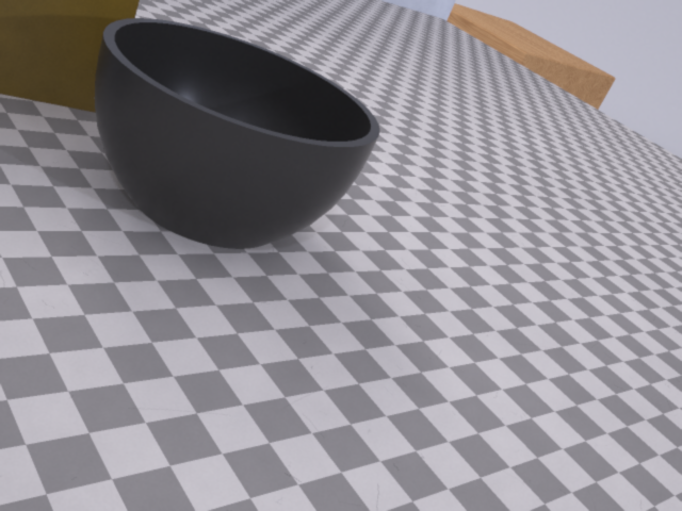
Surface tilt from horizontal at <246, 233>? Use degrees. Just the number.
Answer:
56
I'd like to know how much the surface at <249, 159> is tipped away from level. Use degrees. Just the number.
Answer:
86
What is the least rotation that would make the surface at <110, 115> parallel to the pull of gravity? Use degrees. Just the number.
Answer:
11
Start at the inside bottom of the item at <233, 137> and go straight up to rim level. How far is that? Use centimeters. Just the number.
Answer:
5.7
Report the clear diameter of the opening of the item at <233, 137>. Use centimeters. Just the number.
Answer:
10.4
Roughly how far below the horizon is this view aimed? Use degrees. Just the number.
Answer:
26
